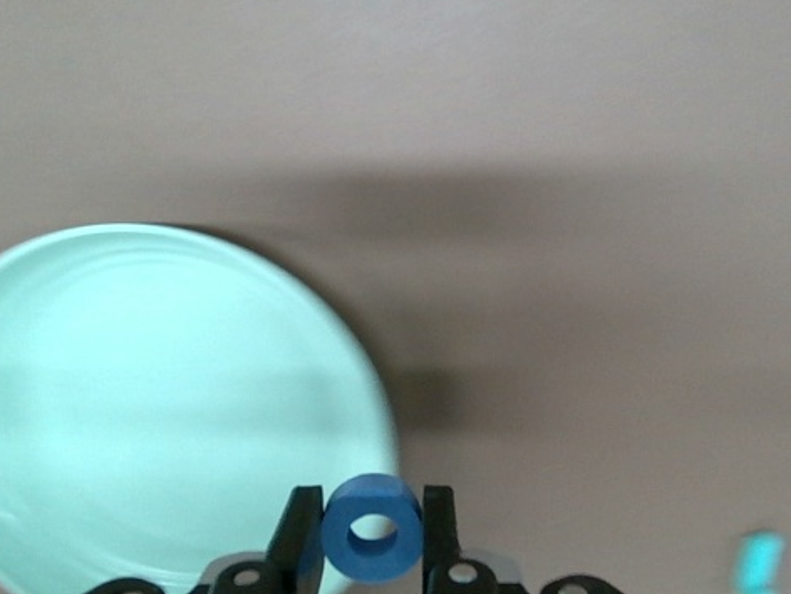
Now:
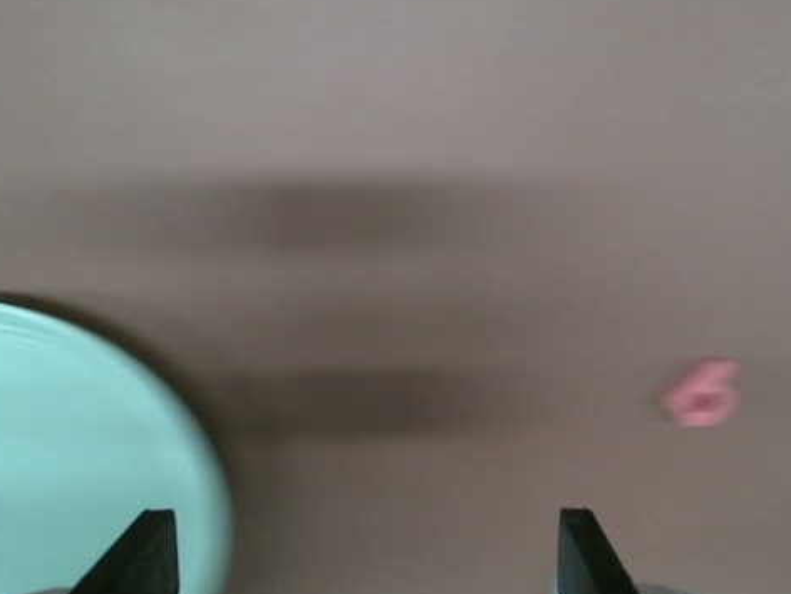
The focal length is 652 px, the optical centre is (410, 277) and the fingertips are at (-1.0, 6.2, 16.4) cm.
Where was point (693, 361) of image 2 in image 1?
out of view
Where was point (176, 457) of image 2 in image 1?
[361, 420]
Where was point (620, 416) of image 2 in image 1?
out of view
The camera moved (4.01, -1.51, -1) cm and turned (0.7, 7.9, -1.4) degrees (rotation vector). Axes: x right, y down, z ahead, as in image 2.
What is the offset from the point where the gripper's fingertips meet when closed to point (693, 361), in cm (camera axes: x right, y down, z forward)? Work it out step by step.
Same point in image 1: out of view, so can't triangulate
Estimated depth ~ 31.1 cm
Right of the camera = (x - centre x) * depth / focal length = (693 - 410) * 31.1 / 652 = 13.5 cm
Down from the camera = (y - centre y) * depth / focal length = (361 - 277) * 31.1 / 652 = 4.0 cm
From the fingertips = (right, down, depth) - fingertips = (13.5, 4.0, 31.1) - (-1.0, 6.2, 16.4) = (14.5, -2.2, 14.7) cm
Would the fingertips close on that exact spot? no
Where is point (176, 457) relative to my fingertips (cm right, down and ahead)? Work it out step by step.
Same point in image 1: (361, 420)
Lens distortion: small
Corrected for the turn = (361, 420) rotated by (-0.7, -7.9, 1.4) degrees = (265, 429)
Shift in x = 265 - 176 = 89 px
Pixels from centre = 265 - 410 = -145 px
Depth = (focal length * move right - pixels from centre * move ahead) / shift = (652 * 4.01 - (-145) * (-1)) / 89 = (2614.52 - 145) / 89 = 2469.52 / 89 = 27.7 cm
Right of the camera = (x - centre x) * depth / focal length = (176 - 410) * 27.7 / 652 = -9.9 cm
Down from the camera = (y - centre y) * depth / focal length = (457 - 277) * 27.7 / 652 = 7.6 cm
From the fingertips = (right, down, depth) - fingertips = (-9.9, 7.6, 27.7) - (-1.0, 6.2, 16.4) = (-8.9, 1.4, 11.3) cm
Would the fingertips close on that exact spot? no
